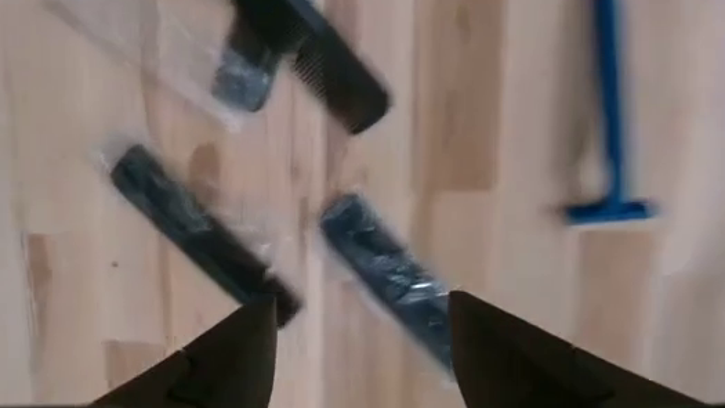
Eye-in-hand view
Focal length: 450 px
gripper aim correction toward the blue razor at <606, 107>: 12.1cm right / 3.7cm up
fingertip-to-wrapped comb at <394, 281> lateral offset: 2.6cm right
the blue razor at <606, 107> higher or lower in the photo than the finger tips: higher
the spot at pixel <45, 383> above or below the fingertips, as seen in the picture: below
